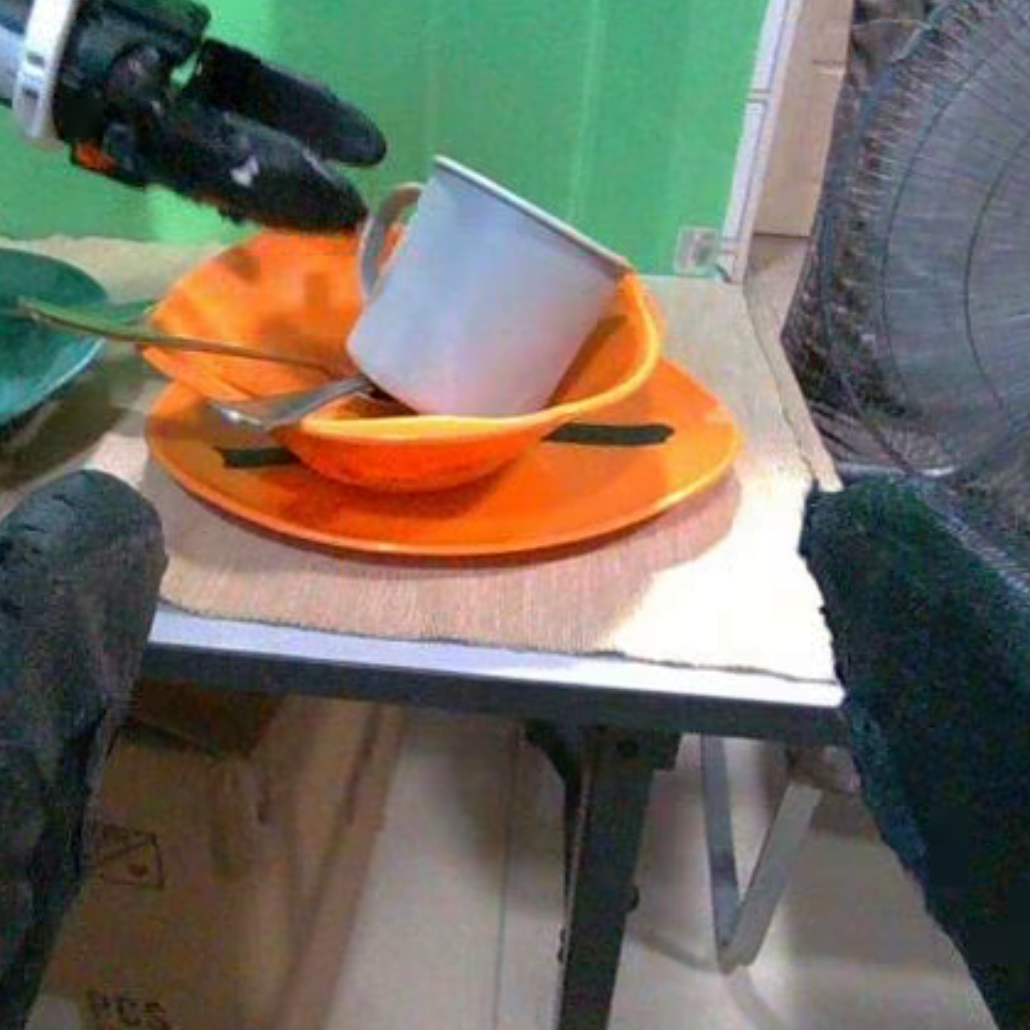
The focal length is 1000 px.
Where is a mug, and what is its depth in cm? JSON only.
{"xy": [492, 293], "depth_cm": 34.0}
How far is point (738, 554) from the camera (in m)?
0.347
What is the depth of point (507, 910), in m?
0.948
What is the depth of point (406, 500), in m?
0.361
